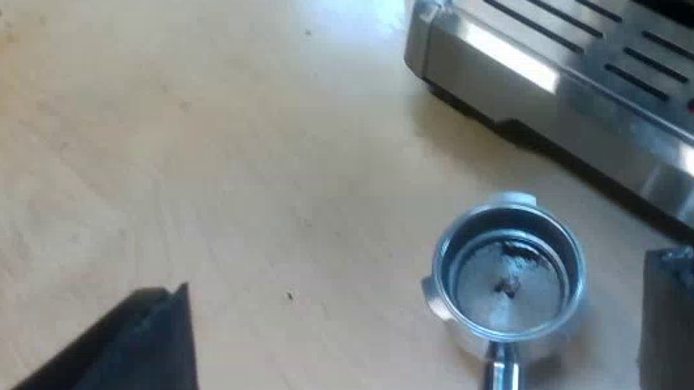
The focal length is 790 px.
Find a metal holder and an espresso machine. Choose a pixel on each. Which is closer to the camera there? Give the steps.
Metal holder: pixel (508, 283), depth ≈ 33.0 cm
Espresso machine: pixel (632, 25), depth ≈ 40.9 cm
Depths: 33.0 < 40.9
Answer: metal holder
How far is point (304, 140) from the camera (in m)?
0.453
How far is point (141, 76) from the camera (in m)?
0.500
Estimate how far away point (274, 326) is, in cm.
37.6
